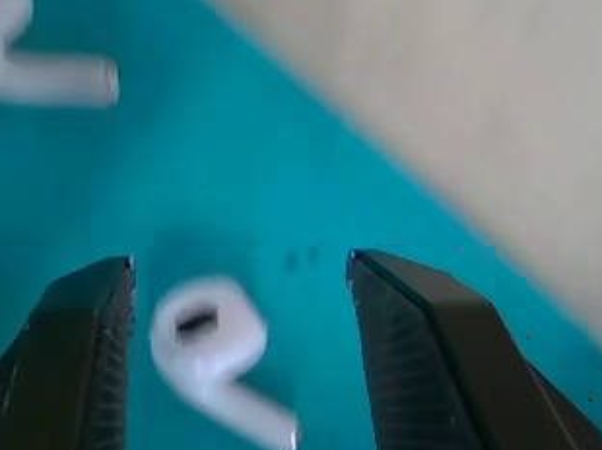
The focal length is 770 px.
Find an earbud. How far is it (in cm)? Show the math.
Pixel: (208, 332)
Edge pixels: (189, 281), (240, 434)
Size in pixels = sqrt((240 - 189)^2 + (434 - 281)^2) = 161 px
True size ≈ 3.2 cm
Distance = focal length * true size / size in pixels = 770 * 3.2 / 161 = 15.3 cm
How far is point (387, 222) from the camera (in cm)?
17.4
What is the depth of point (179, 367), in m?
0.15
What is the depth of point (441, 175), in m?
0.18
